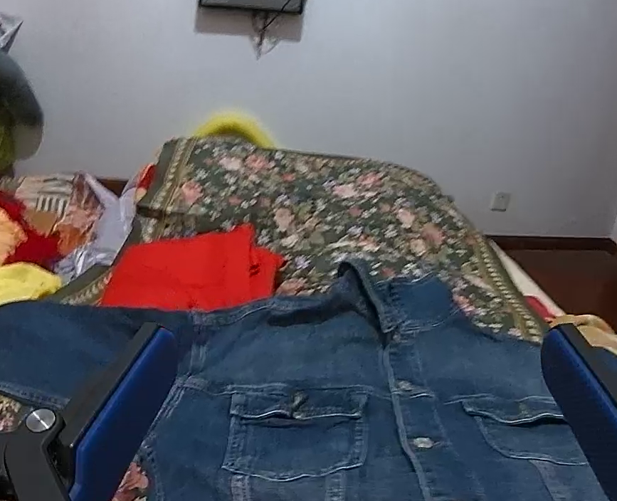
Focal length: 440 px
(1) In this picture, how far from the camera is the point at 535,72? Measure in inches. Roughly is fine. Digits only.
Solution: 63
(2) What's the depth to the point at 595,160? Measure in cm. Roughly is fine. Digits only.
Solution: 184
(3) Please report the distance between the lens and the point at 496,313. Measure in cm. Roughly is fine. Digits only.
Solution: 61
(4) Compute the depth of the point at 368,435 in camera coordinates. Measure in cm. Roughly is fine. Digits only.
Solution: 35
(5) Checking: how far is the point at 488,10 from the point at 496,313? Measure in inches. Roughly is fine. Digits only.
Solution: 57
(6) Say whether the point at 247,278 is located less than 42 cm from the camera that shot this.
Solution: No.
